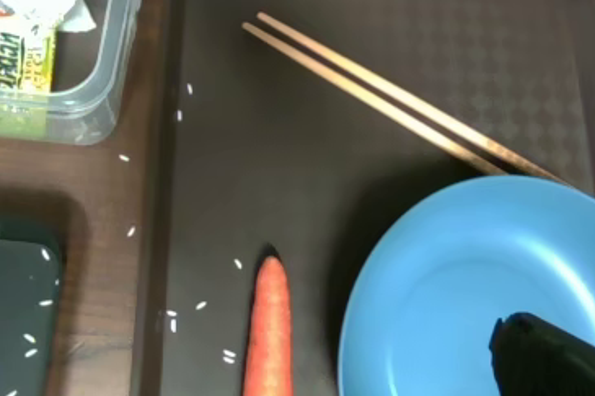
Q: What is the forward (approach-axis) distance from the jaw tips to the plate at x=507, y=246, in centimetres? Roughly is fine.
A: Something like 19 cm.
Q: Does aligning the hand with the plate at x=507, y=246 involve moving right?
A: yep
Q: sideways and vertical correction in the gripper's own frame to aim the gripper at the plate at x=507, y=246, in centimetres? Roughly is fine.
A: It's 16 cm to the right and 11 cm down in the gripper's frame.
